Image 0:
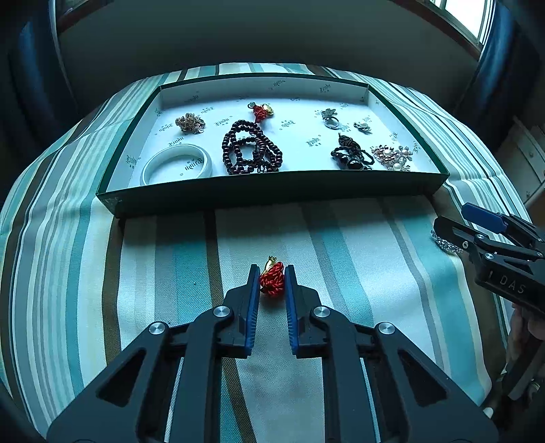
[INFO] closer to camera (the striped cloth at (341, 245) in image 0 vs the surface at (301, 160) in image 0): The striped cloth at (341, 245) in image 0
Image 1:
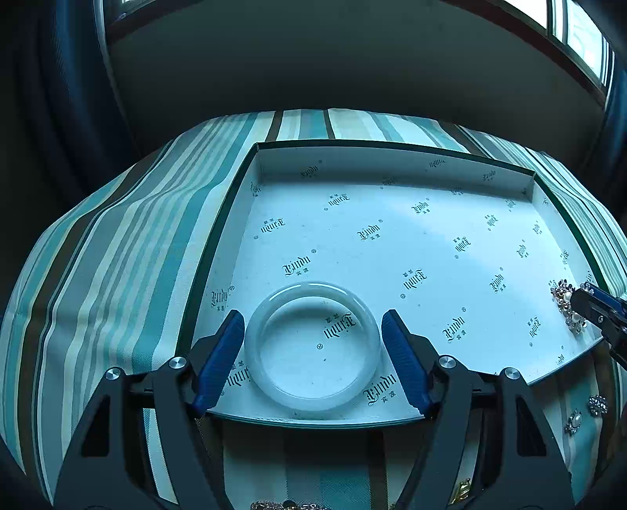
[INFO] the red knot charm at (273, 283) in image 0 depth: 12.0 cm
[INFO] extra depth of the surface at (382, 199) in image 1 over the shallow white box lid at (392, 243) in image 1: 3.1 cm
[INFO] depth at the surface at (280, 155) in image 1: 20.7 cm
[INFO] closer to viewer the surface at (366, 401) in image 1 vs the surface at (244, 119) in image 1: The surface at (366, 401) in image 1
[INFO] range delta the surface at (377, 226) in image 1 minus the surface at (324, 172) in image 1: -3.9 cm
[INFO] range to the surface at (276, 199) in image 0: 16.0 cm
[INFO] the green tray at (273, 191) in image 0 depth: 14.9 cm
